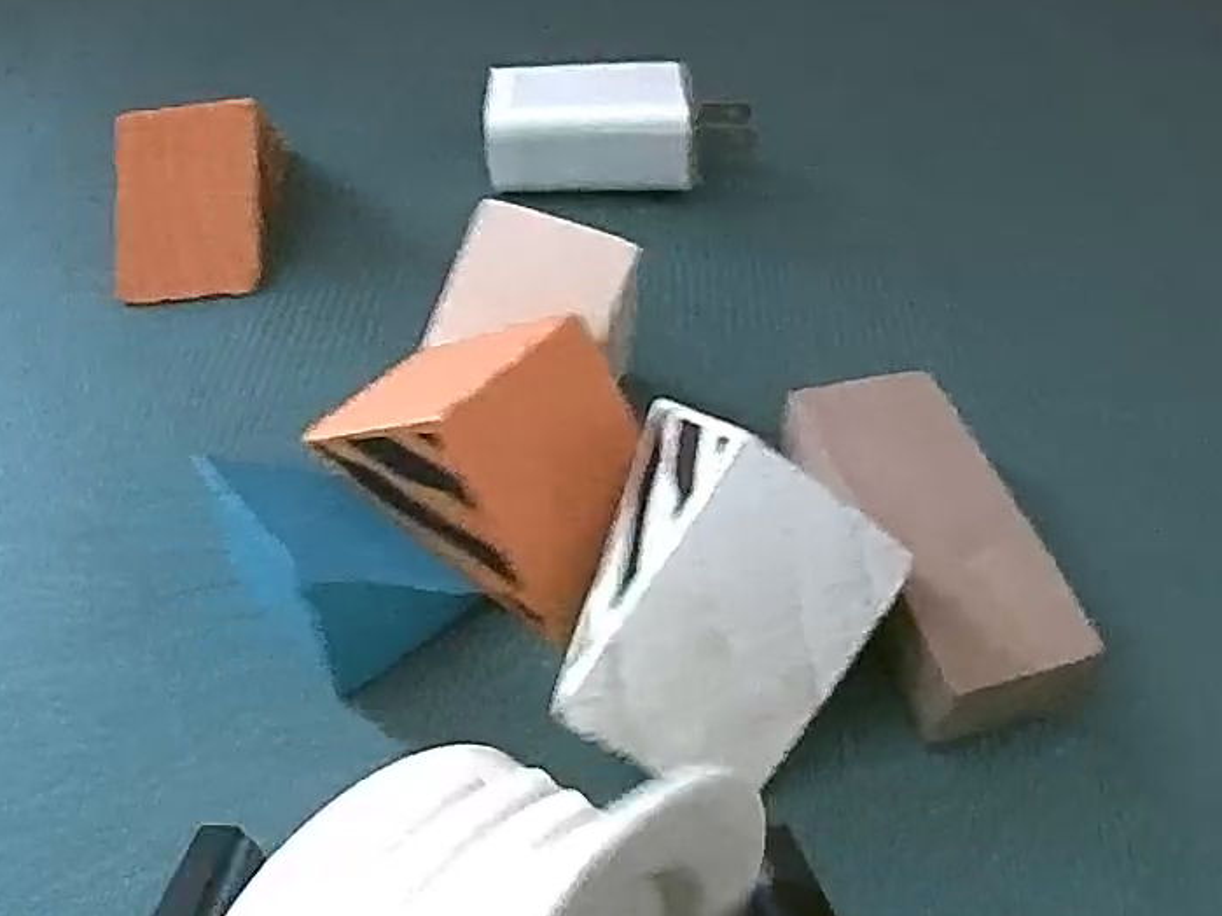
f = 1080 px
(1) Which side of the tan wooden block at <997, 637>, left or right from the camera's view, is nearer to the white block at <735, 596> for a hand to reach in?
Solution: left
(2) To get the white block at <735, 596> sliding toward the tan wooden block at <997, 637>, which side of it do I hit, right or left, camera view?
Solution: left
